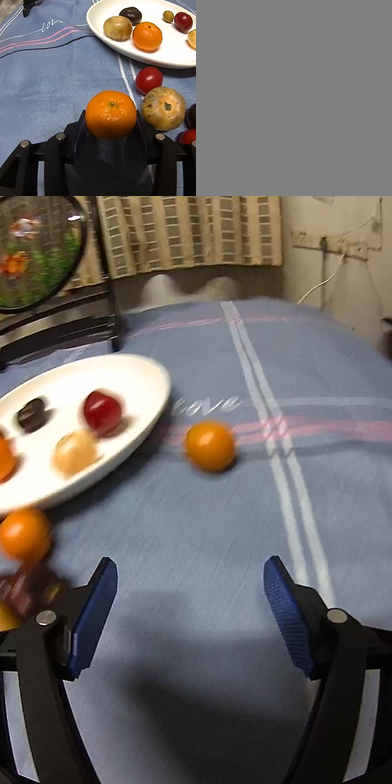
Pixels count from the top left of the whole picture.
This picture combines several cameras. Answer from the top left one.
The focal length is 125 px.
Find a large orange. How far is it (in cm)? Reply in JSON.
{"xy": [110, 114], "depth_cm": 9.0}
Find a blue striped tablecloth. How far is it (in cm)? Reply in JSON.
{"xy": [28, 84], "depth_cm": 14.7}
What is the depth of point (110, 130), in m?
0.088
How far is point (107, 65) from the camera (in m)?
0.164
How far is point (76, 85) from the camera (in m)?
0.146
